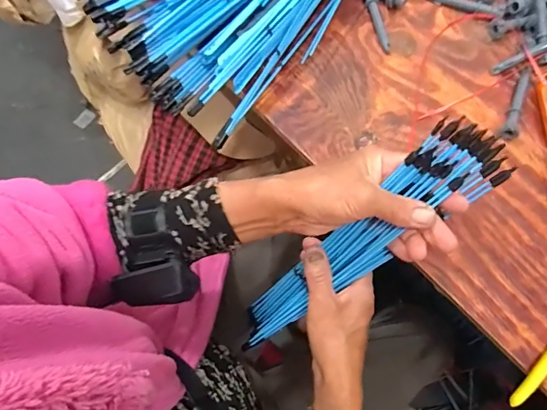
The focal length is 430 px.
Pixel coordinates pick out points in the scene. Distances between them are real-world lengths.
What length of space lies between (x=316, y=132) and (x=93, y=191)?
0.232m

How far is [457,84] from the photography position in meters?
0.483

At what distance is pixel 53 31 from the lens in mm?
1664

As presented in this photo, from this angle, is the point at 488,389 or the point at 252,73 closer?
the point at 252,73

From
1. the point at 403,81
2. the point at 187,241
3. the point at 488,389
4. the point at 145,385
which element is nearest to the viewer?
the point at 145,385

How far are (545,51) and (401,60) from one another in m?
0.158

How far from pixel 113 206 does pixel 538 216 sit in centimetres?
41.0

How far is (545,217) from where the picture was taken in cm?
41.3

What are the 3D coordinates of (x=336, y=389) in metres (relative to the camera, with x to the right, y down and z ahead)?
(0.055, 0.161, 0.354)

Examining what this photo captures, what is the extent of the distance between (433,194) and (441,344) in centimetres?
36.8

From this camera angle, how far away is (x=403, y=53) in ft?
1.641

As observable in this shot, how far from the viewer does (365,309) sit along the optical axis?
38.3 cm

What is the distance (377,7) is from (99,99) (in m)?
1.054

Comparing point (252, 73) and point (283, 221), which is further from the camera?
point (252, 73)

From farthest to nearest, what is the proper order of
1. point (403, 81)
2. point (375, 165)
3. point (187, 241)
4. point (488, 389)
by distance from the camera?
point (488, 389) > point (403, 81) > point (187, 241) > point (375, 165)

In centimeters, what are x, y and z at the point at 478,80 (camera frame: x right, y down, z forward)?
(23.9, -14.3, 48.1)

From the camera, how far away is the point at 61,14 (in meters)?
1.083

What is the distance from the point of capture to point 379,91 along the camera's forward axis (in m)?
0.483

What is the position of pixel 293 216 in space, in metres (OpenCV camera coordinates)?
(0.018, 0.010, 0.350)

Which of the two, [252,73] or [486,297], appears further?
[252,73]

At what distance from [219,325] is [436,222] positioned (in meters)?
0.452

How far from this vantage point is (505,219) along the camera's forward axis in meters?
0.413

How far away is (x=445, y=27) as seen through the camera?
512mm
